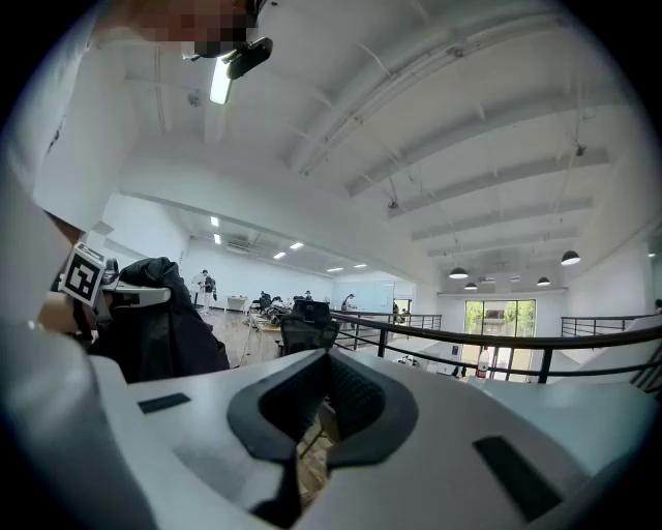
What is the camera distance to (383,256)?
4025 millimetres

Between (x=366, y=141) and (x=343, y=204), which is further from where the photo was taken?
(x=343, y=204)

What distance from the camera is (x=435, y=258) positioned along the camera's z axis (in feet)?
19.002

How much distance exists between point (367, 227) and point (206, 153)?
359.5cm

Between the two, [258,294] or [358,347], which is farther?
[258,294]

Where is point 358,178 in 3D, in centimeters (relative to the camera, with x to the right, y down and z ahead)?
(57.4, -188.4, 291.1)

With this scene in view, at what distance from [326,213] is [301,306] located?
2.243m

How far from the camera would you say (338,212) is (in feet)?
10.437

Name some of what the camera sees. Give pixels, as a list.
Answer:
- garment [156, 326]

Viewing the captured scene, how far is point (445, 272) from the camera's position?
6089 millimetres

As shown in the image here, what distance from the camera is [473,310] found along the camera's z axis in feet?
17.033

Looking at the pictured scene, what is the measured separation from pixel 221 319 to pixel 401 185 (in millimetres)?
6420

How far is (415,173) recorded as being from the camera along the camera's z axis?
2582 millimetres

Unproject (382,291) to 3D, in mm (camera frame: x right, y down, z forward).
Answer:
(1926, 796, 5614)

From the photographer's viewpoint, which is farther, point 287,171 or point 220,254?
point 220,254

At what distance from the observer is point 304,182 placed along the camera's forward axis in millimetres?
2717

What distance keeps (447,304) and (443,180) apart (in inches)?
220.70

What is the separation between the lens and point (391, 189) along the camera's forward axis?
3125 mm
